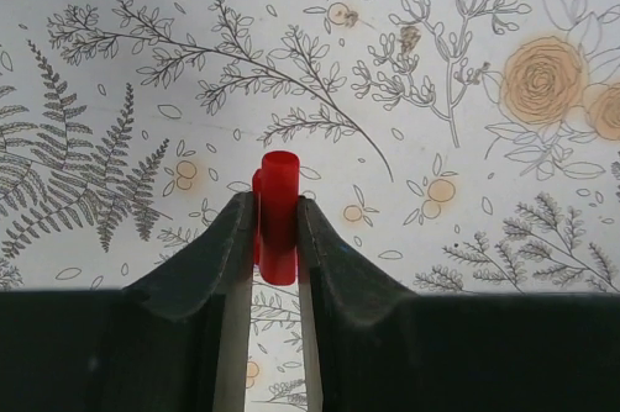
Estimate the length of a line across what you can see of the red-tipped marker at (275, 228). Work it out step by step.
Actual span ≈ 4.0 cm
Edge pixels: (274, 283), (278, 152)
Span in pixels = √((278 - 274)² + (283 - 152)²) = 131 px
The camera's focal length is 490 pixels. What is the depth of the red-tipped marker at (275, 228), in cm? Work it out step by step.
Distance = focal length × actual span / span in pixels = 490 × 4.0 / 131 = 15.0 cm
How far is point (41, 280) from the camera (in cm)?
22.5
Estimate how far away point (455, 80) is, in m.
0.211
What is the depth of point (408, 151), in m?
0.218
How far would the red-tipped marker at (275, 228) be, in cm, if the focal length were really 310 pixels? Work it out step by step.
Distance = focal length × actual span / span in pixels = 310 × 4.0 / 131 = 9.5 cm
